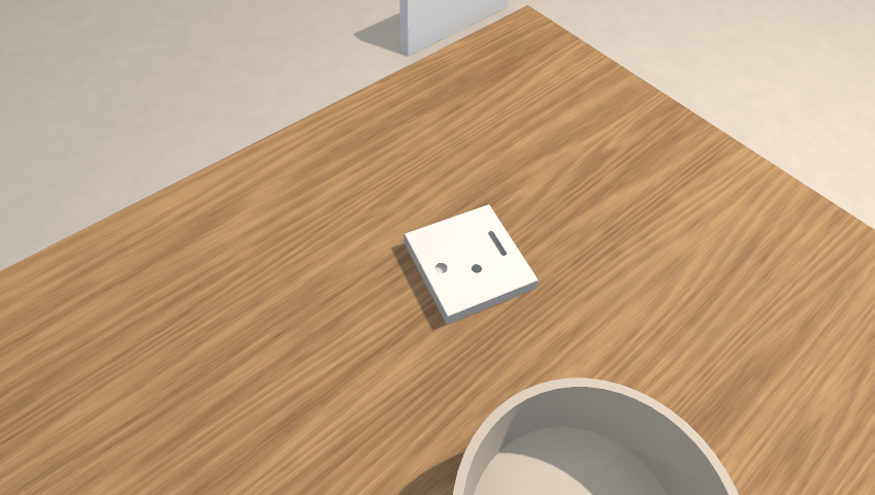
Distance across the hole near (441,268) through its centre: 0.3 inches
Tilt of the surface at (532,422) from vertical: 11 deg
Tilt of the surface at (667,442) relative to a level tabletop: 82 deg
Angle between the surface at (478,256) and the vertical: 90 deg
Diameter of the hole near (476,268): 0.3 inches
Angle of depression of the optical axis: 56 deg
